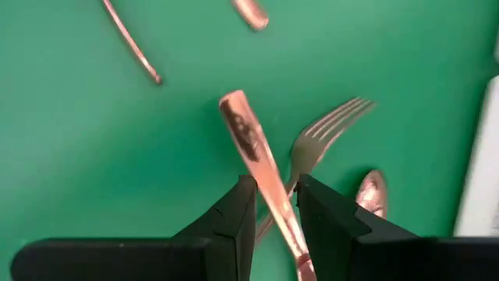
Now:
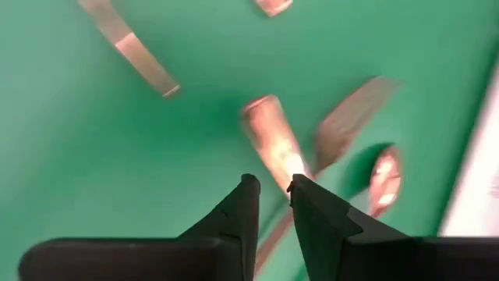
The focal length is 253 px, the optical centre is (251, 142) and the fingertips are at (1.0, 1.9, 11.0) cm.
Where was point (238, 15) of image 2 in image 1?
[227, 25]
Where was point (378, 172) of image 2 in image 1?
[362, 200]
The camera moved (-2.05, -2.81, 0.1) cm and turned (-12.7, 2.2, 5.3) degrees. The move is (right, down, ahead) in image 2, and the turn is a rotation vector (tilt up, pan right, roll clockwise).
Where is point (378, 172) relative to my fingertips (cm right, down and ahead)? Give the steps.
Same point in image 1: (362, 200)
Lens distortion: small
With the camera's turn undone = (362, 200) rotated by (12.7, -2.2, -5.3) degrees = (351, 133)
Shift in y = 133 - 172 = -39 px
Pixels from centre = 133 - 142 = -9 px
Depth = (focal length * move down - pixels from centre * move ahead) / shift = (253 * (-2.81) - (-9) * 0.1) / (-39) = (-710.93 - (-0.9)) / (-39) = -710.03 / (-39) = 18.2 cm
Right of the camera = (x - centre x) * depth / focal length = (378 - 251) * 18.2 / 253 = 9.1 cm
Down from the camera = (y - centre y) * depth / focal length = (172 - 142) * 18.2 / 253 = 2.2 cm
From the fingertips = (right, down, depth) - fingertips = (9.1, 2.2, 18.2) - (1.0, 1.9, 11.0) = (8.1, 0.3, 7.2) cm
Between the fingers? no
